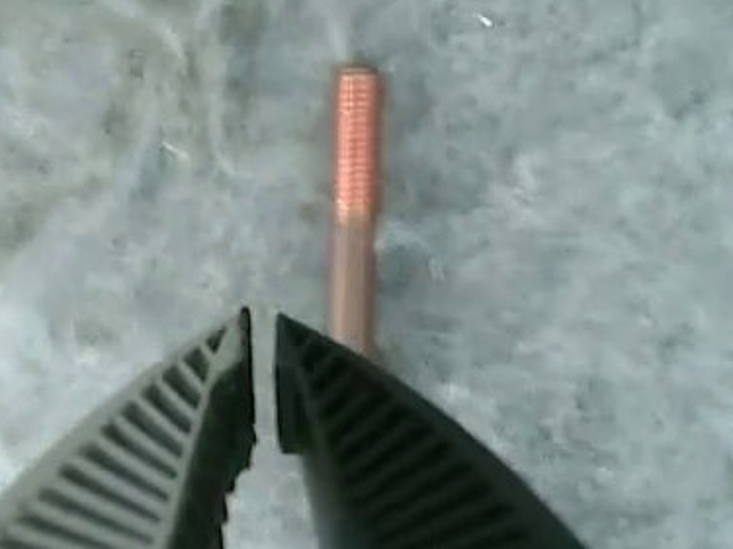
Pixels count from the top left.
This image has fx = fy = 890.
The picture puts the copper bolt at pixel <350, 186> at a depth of 15.8 cm.
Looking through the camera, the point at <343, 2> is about 15.0 cm away.
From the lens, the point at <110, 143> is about 15.9 cm away.
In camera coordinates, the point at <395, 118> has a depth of 15.6 cm.
